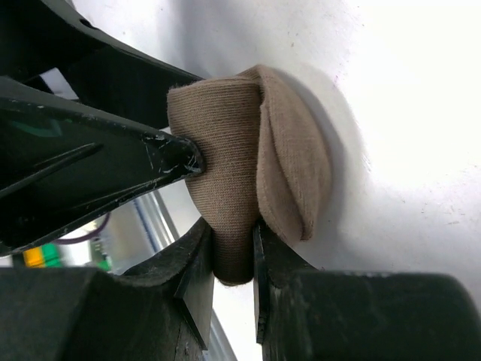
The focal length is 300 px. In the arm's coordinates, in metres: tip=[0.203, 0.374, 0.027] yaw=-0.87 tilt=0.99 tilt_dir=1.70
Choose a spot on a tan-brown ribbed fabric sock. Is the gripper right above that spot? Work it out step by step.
Tan-brown ribbed fabric sock: pixel (258, 137)
Where the gripper would land: (261, 206)
Error right in the image ~ 0.020 m
Error up in the image ~ 0.044 m
Image right, in the arm's axes = (cos(yaw), sin(yaw)) = (cos(-0.87), sin(-0.87)) = (0.645, -0.764)
Image up, in the arm's axes = (-sin(yaw), cos(yaw)) = (0.764, 0.645)
Move = error right * image right + error up * image up = 0.020 * (0.645, -0.764) + 0.044 * (0.764, 0.645) = (0.047, 0.013) m
New position = tip + move = (0.203, 0.374) + (0.047, 0.013) = (0.250, 0.387) m
Length of the move = sqrt(0.047**2 + 0.013**2) = 0.049 m
Lined up (within 0.02 m)? 0.049 >= 0.02, so no
